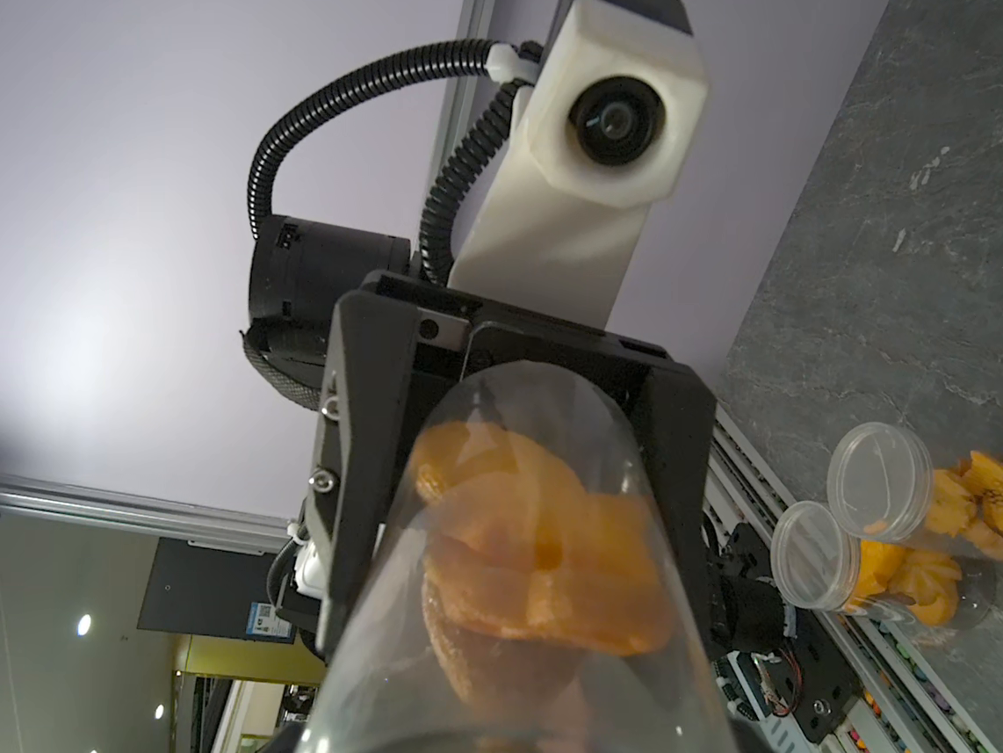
Question: If the camera pans left, does the lid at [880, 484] leave the frame later or earlier than whatever is at the centre right now?
Answer: earlier

Question: To find the jar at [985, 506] in a copy of this photo flipped top-to-bottom, should you look on the right or left?
Answer: right

Question: To push the jar out of the shot without it ever being centred, should the camera turn left or right?
Answer: left

